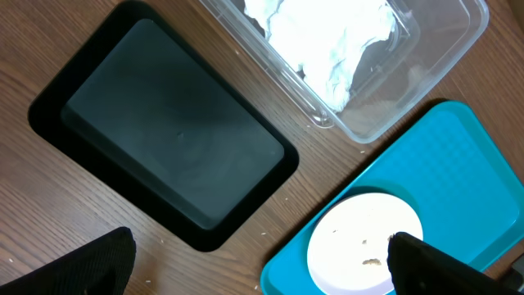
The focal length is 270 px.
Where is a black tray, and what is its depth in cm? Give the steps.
Pixel: (137, 110)
Endpoints: (76, 55), (254, 211)
Size in pixels = √((254 - 76)² + (211 - 55)²) = 237 px
True size ≈ 29.3 cm
Distance = focal length × true size / size in pixels = 270 × 29.3 / 237 = 33.4 cm
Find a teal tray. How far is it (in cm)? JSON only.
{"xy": [443, 168], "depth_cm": 41.6}
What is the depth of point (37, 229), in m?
0.345
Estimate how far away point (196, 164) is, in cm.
35.7
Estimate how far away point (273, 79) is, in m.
0.347
